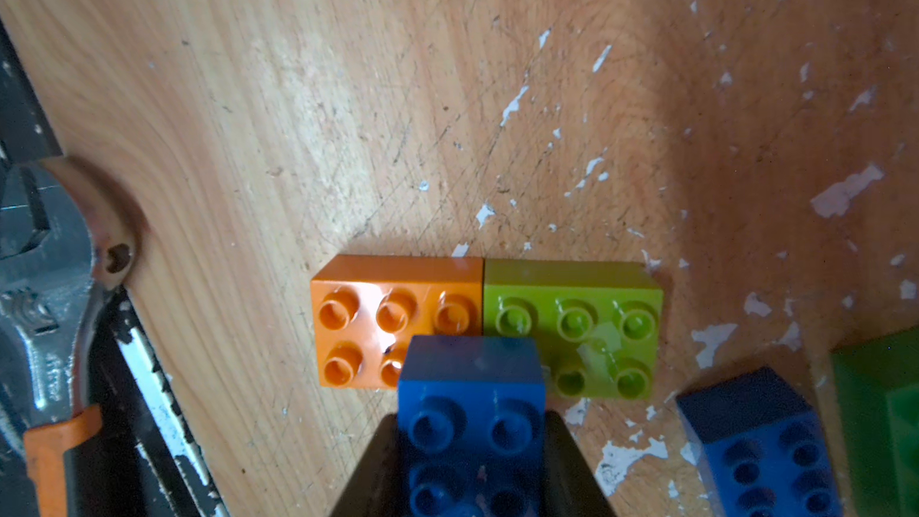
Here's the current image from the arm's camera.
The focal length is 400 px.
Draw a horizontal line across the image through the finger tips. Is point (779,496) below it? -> Yes.
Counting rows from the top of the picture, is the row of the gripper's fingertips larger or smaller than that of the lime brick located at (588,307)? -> The row number is larger for the gripper's fingertips.
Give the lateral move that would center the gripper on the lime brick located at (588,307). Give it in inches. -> 1.2 in right, approximately.
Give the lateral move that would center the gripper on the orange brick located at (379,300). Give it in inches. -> 1.1 in left, approximately.
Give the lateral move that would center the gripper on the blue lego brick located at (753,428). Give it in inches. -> 3.1 in right, approximately.
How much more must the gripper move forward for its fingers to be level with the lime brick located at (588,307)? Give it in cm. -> I'd say 2.3 cm.
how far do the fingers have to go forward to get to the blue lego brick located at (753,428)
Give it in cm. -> Around 1.3 cm to go.
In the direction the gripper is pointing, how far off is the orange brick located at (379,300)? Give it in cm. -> The orange brick located at (379,300) is 2.6 cm ahead.
